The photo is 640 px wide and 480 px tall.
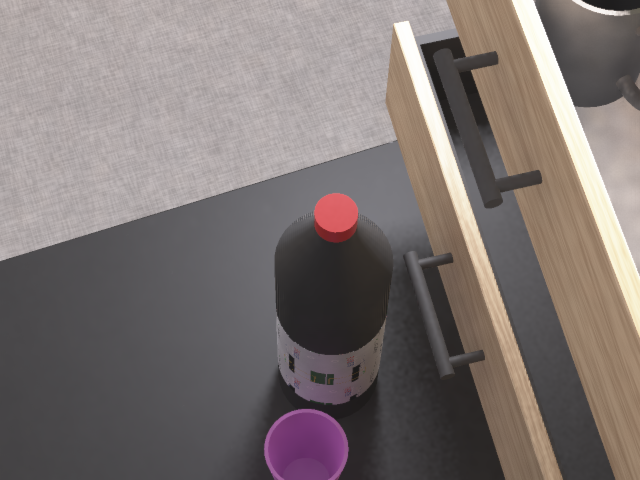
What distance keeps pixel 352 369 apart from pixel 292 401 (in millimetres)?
115

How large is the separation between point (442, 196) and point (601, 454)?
0.23 metres

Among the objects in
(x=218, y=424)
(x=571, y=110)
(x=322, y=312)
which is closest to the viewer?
(x=571, y=110)

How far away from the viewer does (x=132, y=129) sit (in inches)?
92.42

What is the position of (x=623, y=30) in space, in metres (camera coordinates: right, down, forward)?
(0.172, -0.118, 0.803)

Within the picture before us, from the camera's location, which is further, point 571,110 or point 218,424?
point 218,424

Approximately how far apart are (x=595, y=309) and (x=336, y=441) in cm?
44.9

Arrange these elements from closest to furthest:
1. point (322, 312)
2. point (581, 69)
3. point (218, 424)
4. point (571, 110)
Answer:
point (571, 110), point (581, 69), point (322, 312), point (218, 424)

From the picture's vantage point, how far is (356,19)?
2449 mm

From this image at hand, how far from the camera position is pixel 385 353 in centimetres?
126.4

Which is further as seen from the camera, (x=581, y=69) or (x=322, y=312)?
(x=322, y=312)

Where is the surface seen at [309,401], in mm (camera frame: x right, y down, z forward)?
(-9, 137, 1203)

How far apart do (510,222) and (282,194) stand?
0.871 feet

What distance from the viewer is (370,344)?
110.9 centimetres

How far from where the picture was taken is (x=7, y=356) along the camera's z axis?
4.128 ft

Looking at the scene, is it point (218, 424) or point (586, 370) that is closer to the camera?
point (586, 370)

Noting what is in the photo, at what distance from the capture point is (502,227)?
1.15 metres

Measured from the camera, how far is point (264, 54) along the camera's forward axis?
7.923 ft

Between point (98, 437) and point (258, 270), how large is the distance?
0.686 ft

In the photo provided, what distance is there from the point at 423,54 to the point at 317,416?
30.2cm

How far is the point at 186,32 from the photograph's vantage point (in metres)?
2.43

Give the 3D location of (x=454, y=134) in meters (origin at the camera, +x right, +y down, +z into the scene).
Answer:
(0.112, -0.088, 1.183)

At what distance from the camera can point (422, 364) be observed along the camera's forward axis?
1260mm
